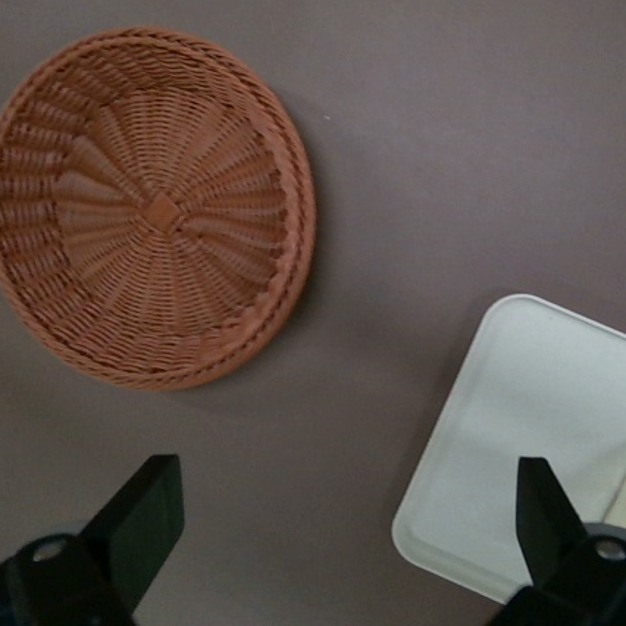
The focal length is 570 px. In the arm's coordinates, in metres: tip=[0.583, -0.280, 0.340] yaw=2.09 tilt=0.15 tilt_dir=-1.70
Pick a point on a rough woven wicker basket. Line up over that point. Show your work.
Rough woven wicker basket: pixel (149, 221)
Spot straight below the gripper: (427, 312)
Offset right in the picture ≈ -0.246 m
Offset up in the picture ≈ 0.082 m
Picture right, in the arm's axes = (cos(yaw), sin(yaw)) = (cos(2.09), sin(2.09)) = (-0.496, 0.868)
Picture up, in the arm's axes = (-sin(yaw), cos(yaw)) = (-0.868, -0.496)
Move = offset right × picture right + offset up × picture up = -0.246 × (-0.496, 0.868) + 0.082 × (-0.868, -0.496) = (0.051, -0.254) m
New position = tip + move = (0.583, -0.280) + (0.051, -0.254) = (0.634, -0.534) m
Length of the move = √(0.051² + (-0.254)²) = 0.259 m
Lined up to begin with (within 0.02 m)? 0.259 ≥ 0.02, so no
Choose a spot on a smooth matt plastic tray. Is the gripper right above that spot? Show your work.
Smooth matt plastic tray: pixel (540, 393)
Spot straight below the gripper: (427, 312)
Offset right in the picture ≈ 0.096 m
Offset up in the picture ≈ -0.070 m
Picture right, in the arm's axes = (cos(yaw), sin(yaw)) = (cos(2.09), sin(2.09)) = (-0.496, 0.868)
Picture up, in the arm's axes = (-sin(yaw), cos(yaw)) = (-0.868, -0.496)
Move = offset right × picture right + offset up × picture up = 0.096 × (-0.496, 0.868) + (-0.070) × (-0.868, -0.496) = (0.013, 0.118) m
New position = tip + move = (0.583, -0.280) + (0.013, 0.118) = (0.596, -0.162) m
Length of the move = √(0.013² + 0.118²) = 0.119 m
Lined up (within 0.02 m)? 0.119 ≥ 0.02, so no
